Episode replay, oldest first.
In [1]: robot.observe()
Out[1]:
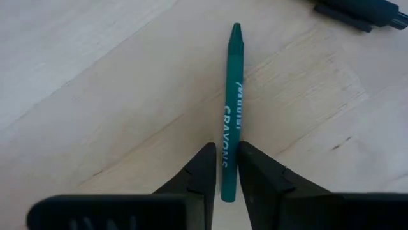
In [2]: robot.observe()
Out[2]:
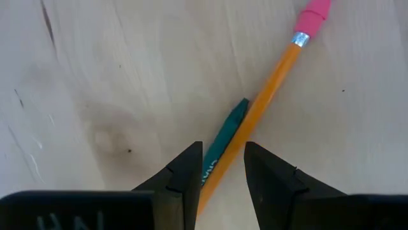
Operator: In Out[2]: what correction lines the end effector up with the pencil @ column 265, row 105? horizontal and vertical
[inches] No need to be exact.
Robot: Right: 1 inch / up: 1 inch.
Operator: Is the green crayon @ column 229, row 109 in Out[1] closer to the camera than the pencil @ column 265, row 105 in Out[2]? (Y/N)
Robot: Y.
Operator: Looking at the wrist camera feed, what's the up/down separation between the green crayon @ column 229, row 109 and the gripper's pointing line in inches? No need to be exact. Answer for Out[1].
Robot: Up: 1 inch.
